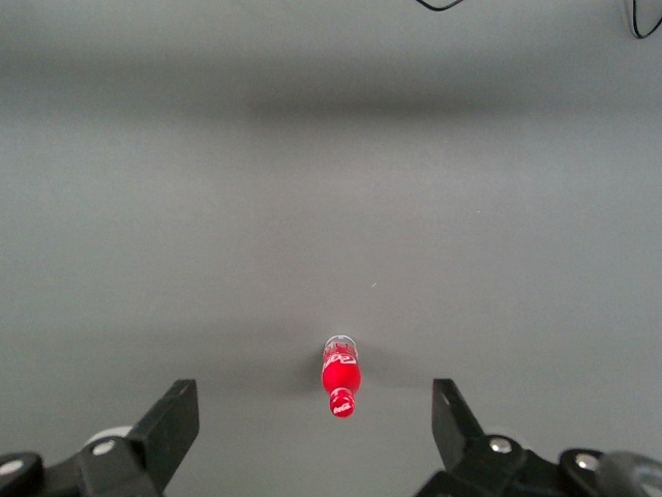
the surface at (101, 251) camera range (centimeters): 62.8
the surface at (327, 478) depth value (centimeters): 67.1
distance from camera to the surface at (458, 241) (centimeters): 62.6
